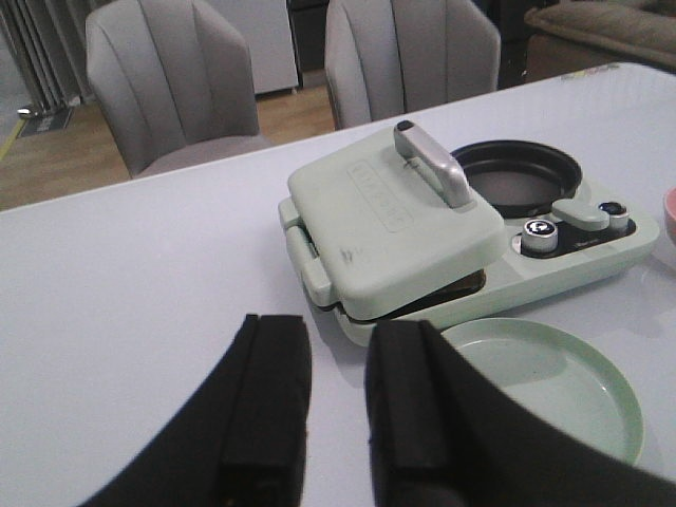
**Question:** Quick one: depth of pixel [133, 220], in inches?
**Answer:** 31.0 in.

**Question:** If I'm looking through this camera, how far away is pixel [634, 338], in inches?
**Answer:** 19.5 in.

**Question:** From this vantage point, how far off is pixel [436, 54], in inches?
**Answer:** 56.4 in.

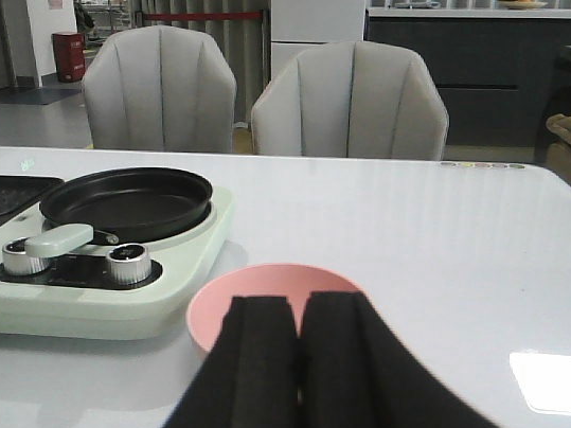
**Question:** Quick one: depth of pixel [100, 107], in inches?
**Answer:** 65.7 in.

**Question:** If I'm looking through this camera, how far away is pixel [390, 192], in inches?
**Answer:** 29.8 in.

**Question:** From this vantage point, how far off is pixel [233, 391], in inches?
**Answer:** 3.2 in.

